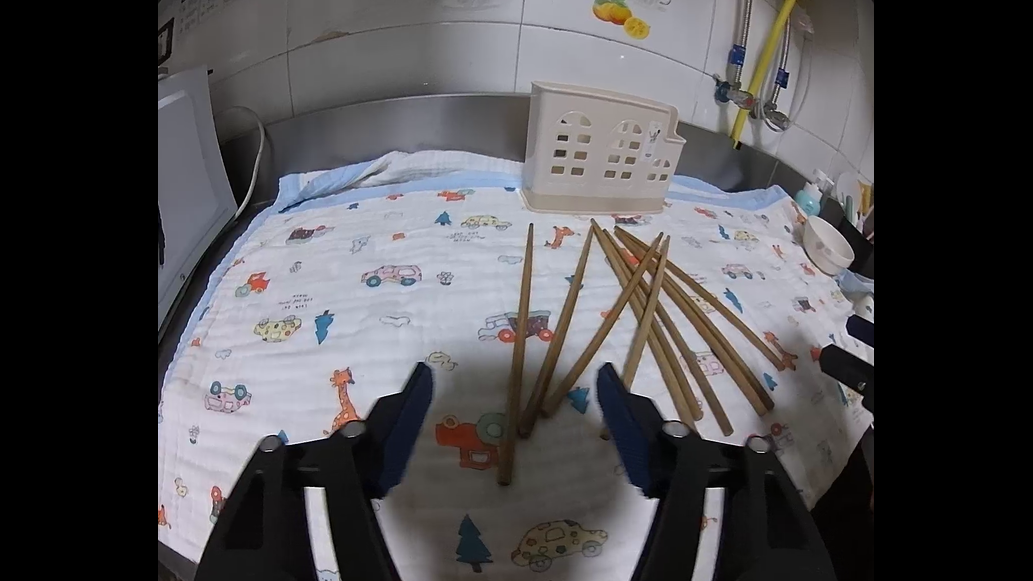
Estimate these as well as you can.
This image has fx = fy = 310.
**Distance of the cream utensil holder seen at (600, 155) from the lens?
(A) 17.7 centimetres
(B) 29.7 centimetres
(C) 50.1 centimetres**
B

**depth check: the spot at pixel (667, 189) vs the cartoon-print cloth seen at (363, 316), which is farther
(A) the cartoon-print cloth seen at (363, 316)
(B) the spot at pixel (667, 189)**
B

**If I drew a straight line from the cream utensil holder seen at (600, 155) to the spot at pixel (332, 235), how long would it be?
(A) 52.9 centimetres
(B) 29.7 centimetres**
B

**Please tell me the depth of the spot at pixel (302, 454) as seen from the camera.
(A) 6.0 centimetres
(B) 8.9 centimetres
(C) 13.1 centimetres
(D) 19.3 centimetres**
A

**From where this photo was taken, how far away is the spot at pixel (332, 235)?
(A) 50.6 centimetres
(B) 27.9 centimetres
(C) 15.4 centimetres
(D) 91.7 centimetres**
B

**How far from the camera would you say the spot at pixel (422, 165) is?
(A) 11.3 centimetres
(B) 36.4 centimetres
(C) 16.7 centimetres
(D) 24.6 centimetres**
B

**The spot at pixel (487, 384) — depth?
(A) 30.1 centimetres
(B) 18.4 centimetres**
B

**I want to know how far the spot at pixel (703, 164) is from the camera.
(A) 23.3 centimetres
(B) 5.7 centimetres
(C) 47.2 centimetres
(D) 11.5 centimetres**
C

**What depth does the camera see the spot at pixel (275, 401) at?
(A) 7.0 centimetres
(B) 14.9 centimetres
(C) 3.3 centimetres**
B

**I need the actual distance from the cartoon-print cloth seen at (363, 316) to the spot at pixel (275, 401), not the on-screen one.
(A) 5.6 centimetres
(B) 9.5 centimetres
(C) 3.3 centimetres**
B

